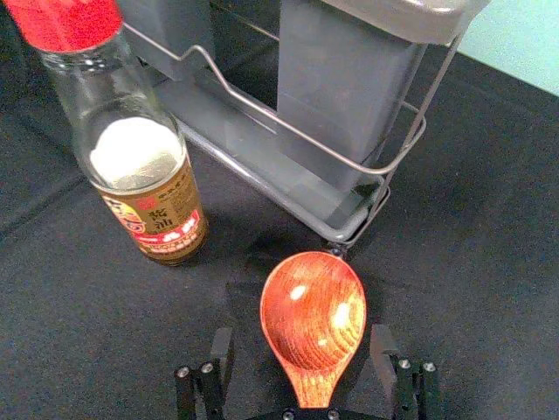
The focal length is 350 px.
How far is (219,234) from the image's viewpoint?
236 millimetres

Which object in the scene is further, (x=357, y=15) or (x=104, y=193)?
(x=104, y=193)

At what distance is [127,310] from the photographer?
0.679 feet

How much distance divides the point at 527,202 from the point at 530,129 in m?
0.09

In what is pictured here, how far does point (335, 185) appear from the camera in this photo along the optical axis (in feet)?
0.69

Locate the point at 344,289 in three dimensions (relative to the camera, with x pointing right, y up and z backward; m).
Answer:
(0.038, -0.046, -0.201)

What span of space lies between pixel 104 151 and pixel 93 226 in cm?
11.8

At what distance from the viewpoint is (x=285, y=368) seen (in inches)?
7.13

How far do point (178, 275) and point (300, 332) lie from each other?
0.09m

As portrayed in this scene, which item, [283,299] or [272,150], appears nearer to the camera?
[283,299]

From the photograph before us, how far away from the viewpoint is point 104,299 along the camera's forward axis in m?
0.21

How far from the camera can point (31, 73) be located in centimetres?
31.0

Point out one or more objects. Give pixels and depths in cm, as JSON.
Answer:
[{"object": "spoon", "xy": [314, 317], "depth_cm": 20.2}]

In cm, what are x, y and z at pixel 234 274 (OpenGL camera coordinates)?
(-2.9, -4.1, -22.3)

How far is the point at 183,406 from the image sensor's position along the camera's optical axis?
11.9 centimetres

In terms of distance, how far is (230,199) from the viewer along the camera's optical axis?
25.1 centimetres

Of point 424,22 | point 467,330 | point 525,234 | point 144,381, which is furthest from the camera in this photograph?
point 525,234

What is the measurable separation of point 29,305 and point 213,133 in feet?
0.55
